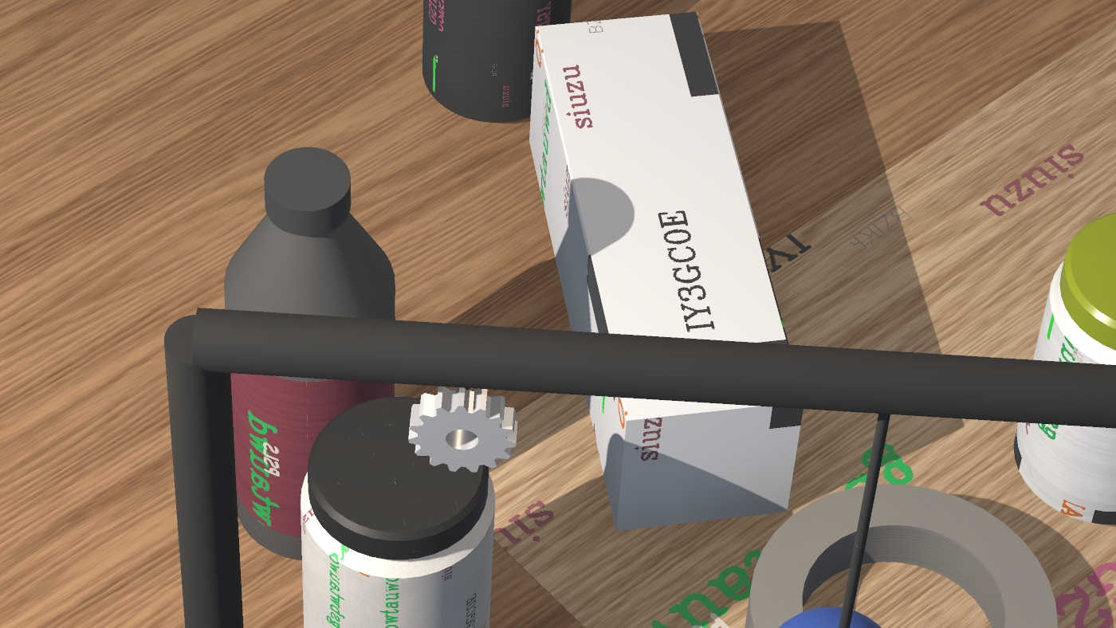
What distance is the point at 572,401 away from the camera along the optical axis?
134.7 cm

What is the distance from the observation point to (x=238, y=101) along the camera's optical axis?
144.4 centimetres

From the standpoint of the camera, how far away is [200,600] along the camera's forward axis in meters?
0.952

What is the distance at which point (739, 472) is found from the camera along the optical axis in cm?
129.0

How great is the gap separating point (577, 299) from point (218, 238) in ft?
0.518

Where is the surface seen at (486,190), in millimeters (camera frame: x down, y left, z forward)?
(-52, 30, 1418)

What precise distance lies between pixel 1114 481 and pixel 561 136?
25.5cm

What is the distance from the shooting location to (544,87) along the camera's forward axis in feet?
4.505

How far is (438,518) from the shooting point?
3.758 feet

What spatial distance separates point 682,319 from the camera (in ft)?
4.213

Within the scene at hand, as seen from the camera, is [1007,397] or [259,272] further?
[259,272]

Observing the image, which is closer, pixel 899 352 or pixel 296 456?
pixel 899 352

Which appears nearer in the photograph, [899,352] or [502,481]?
[899,352]

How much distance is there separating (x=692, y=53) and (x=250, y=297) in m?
0.263

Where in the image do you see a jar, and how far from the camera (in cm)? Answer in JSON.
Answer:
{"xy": [392, 528], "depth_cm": 114.2}

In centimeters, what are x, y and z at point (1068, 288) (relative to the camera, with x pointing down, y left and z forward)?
(-1.0, -18.8, 124.4)

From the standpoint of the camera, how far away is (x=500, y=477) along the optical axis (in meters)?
1.321

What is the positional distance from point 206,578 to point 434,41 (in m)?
0.512
